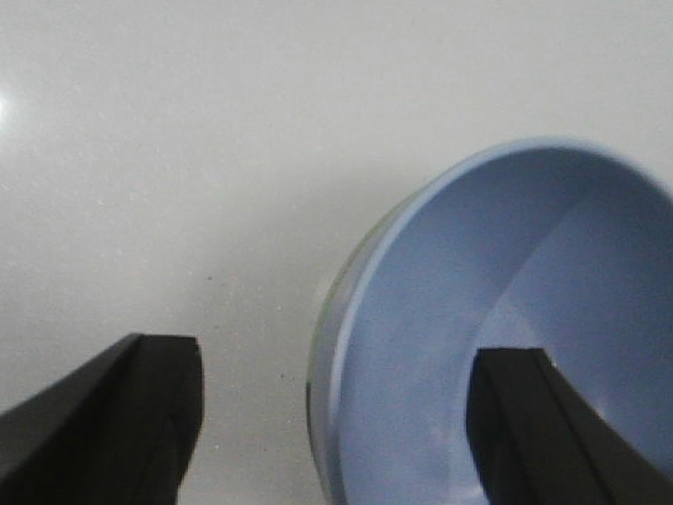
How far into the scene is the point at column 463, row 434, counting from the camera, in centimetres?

Its depth is about 21.0 cm.

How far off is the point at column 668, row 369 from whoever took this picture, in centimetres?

19.6 cm, roughly.

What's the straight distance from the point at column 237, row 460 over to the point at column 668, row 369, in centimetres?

Close to 15.0 cm.

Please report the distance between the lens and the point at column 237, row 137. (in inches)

Close to 9.2 in.

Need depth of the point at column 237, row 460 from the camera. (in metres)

The camera is 0.227 m from the point at column 237, row 460.

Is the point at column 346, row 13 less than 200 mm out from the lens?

No

